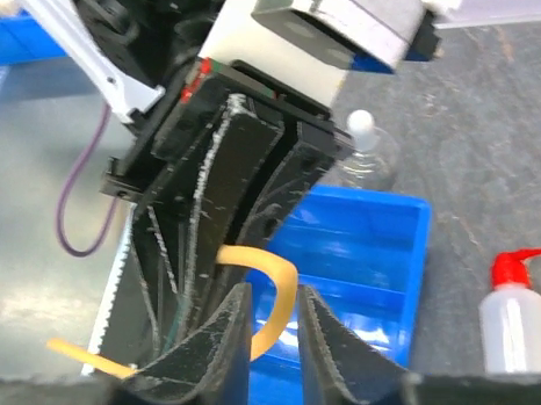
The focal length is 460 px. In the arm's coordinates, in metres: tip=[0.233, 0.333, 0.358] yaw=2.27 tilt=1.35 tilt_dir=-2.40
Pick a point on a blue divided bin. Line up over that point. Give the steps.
Blue divided bin: at (356, 244)
Spot straight below the gripper: (278, 303)
Gap right in the image ≈ 0.028 m
Gap up in the image ≈ 0.181 m
Image right, in the arm's axes = (cos(yaw), sin(yaw)) = (cos(2.27), sin(2.27)) = (-0.644, 0.765)
Image up, in the arm's axes = (-sin(yaw), cos(yaw)) = (-0.765, -0.644)
Move = gap right × image right + gap up × image up = 0.028 × (-0.644, 0.765) + 0.181 × (-0.765, -0.644) = (-0.156, -0.095) m
Goal = tip + move = (0.233, 0.333) + (-0.156, -0.095) = (0.077, 0.238) m
Length of the move = √((-0.156)² + (-0.095)²) = 0.183 m
Lined up before the move (within 0.02 m)? 0.183 ≥ 0.02, so no
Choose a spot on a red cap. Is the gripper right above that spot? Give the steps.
Red cap: at (509, 268)
Spot straight below the gripper: (278, 303)
Gap right in the image ≈ 0.170 m
Gap up in the image ≈ 0.121 m
Image right, in the arm's axes = (cos(yaw), sin(yaw)) = (cos(2.27), sin(2.27)) = (-0.644, 0.765)
Image up, in the arm's axes = (-sin(yaw), cos(yaw)) = (-0.765, -0.644)
Move = gap right × image right + gap up × image up = 0.170 × (-0.644, 0.765) + 0.121 × (-0.765, -0.644) = (-0.202, 0.052) m
Goal = tip + move = (0.233, 0.333) + (-0.202, 0.052) = (0.031, 0.385) m
Length of the move = √((-0.202)² + 0.052²) = 0.209 m
Lined up (within 0.02 m)? 0.209 ≥ 0.02, so no
